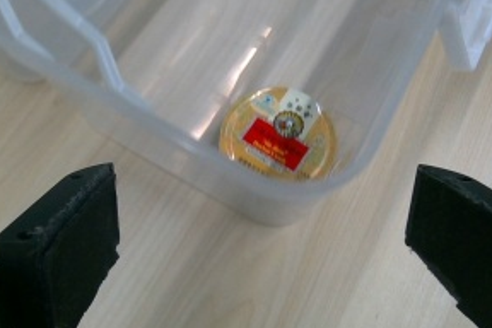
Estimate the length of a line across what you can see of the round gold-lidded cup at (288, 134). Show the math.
Real size ~ 6.8 cm
Edge pixels: (225, 118), (335, 146)
Size in the image = sqrt((335 - 225)**2 + (146 - 118)**2) = 114 px
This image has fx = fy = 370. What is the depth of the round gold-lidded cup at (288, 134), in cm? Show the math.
Depth = focal length * real size / size in the image = 370 * 6.8 / 114 = 22.1 cm
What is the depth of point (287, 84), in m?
0.264
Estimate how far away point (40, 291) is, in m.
0.064
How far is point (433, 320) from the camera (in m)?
0.209
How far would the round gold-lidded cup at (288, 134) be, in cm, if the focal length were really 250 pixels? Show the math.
Depth = focal length * real size / size in the image = 250 * 6.8 / 114 = 14.9 cm
